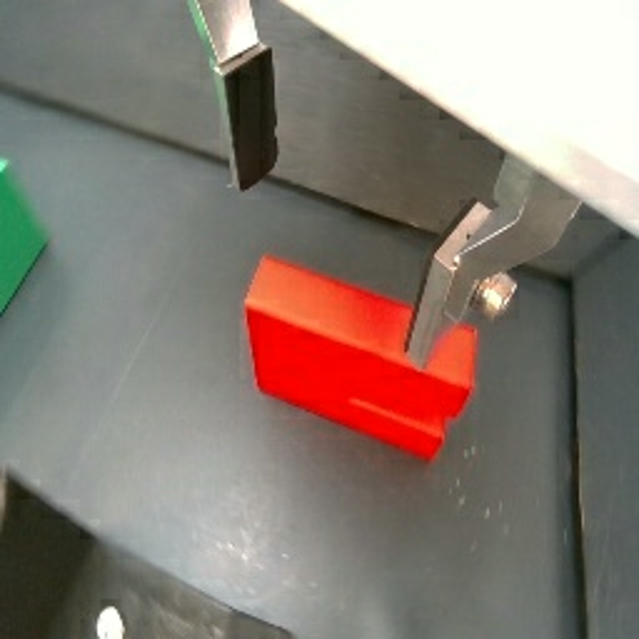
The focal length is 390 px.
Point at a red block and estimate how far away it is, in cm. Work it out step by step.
Pixel: (328, 348)
Opposite edges: (248, 322), (465, 398)
Span in the image = √((465 − 248)² + (398 − 322)²) = 230 px
True span ≈ 9.8 cm
Distance = focal length × true span / span in the image = 390 × 9.8 / 230 = 16.6 cm
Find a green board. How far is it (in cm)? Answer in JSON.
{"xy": [23, 238], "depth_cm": 25.1}
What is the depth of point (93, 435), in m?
0.211
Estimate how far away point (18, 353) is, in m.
0.232
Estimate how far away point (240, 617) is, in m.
0.165
